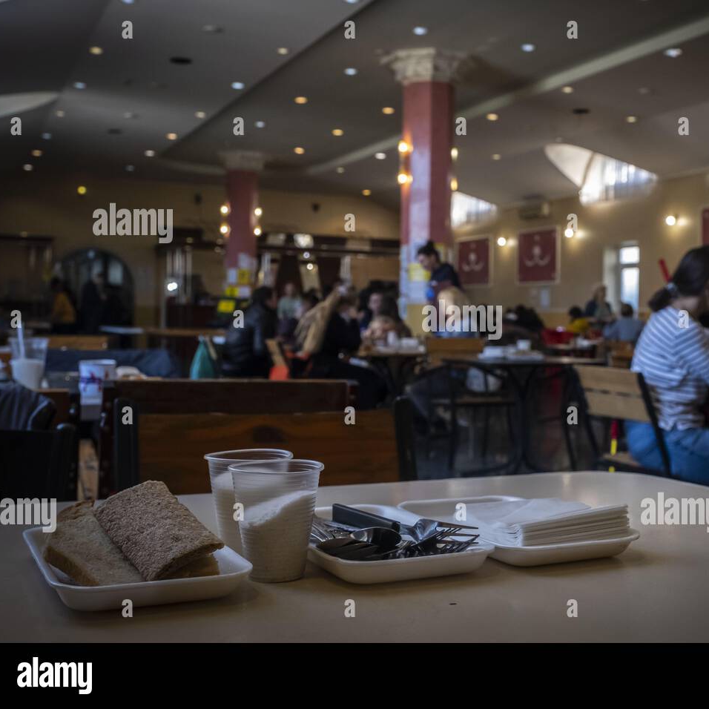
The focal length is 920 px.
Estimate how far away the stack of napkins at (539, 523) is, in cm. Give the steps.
Opposite edges: (467, 521), (629, 521)
True size ~ 17.0 cm
Apparent size = 629 - 467 = 162 px
Distance from the camera = focal length * true size / apparent size = 920 * 17.0 / 162 = 96.5 cm
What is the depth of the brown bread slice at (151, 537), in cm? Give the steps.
Opposite edges: (121, 491), (191, 569)
True size ~ 9.5 cm
Apparent size = sqrt((191 - 121)**2 + (569 - 491)**2) = 105 px
Distance from the camera = focal length * true size / apparent size = 920 * 9.5 / 105 = 83.2 cm
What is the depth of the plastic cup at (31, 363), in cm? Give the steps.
Opposite edges: (30, 337), (30, 389)
True size ~ 17.3 cm
Apparent size = 389 - 337 = 52 px
Distance from the camera = focal length * true size / apparent size = 920 * 17.3 / 52 = 306.1 cm
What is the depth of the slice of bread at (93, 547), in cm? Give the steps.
Opposite edges: (71, 504), (124, 584)
True size ~ 8.5 cm
Apparent size = sqrt((124 - 71)**2 + (584 - 504)**2) = 96 px
Distance from the camera = focal length * true size / apparent size = 920 * 8.5 / 96 = 81.5 cm
